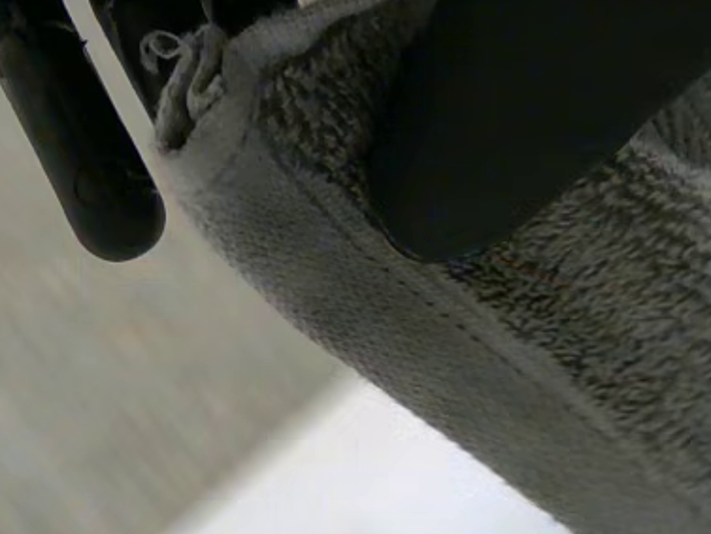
Give me the depth of point column 468, row 502. -> 43.6 cm
Is point column 268, row 382 out past 30 cm from the camera? Answer yes or no. -> yes
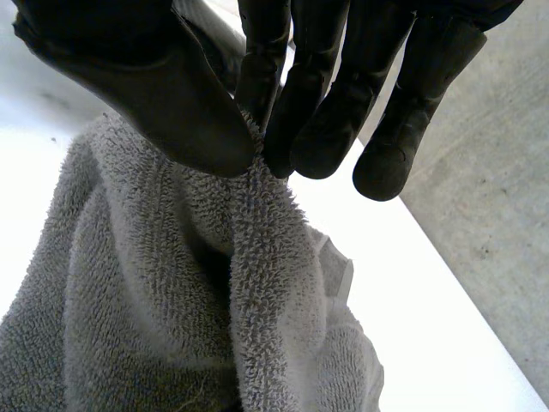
Give me the depth of point column 491, row 149. -> 64.5 cm
Is point column 518, row 136 out past 36 cm from the camera? Answer yes or no. -> yes
